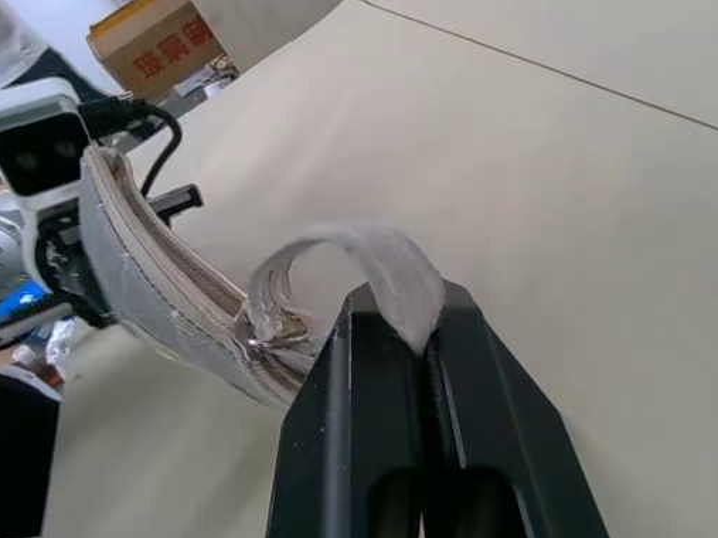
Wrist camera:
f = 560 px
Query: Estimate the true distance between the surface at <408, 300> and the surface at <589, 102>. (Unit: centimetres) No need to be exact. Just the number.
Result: 27
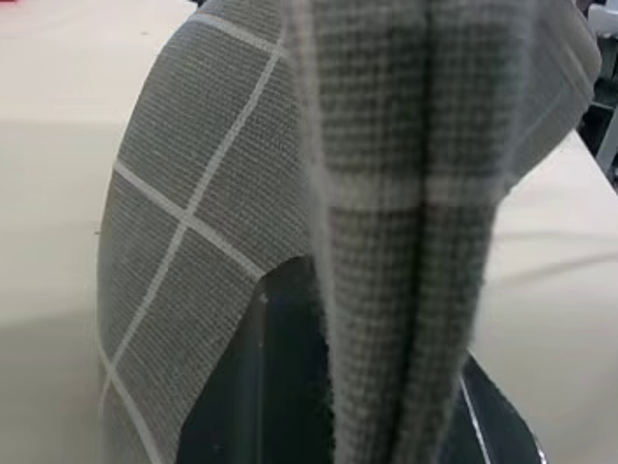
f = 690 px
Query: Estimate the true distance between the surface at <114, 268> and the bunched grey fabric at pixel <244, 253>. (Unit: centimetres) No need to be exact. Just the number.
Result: 4
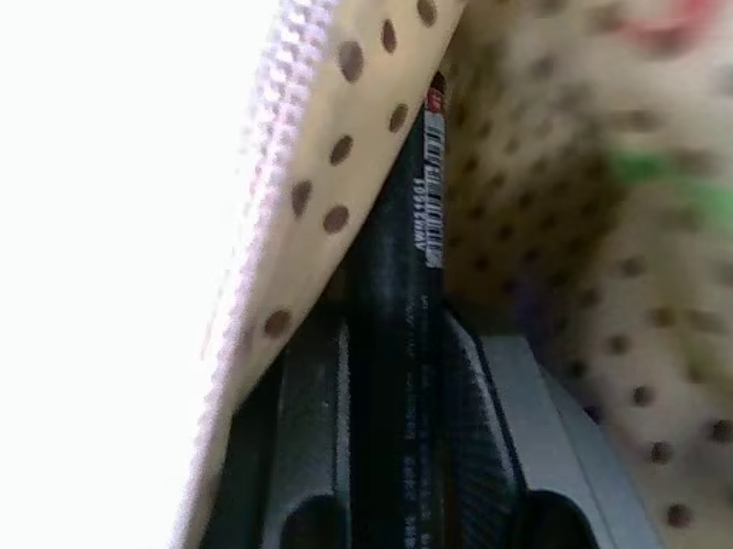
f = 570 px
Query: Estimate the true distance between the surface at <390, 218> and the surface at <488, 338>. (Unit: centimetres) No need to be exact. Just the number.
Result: 2
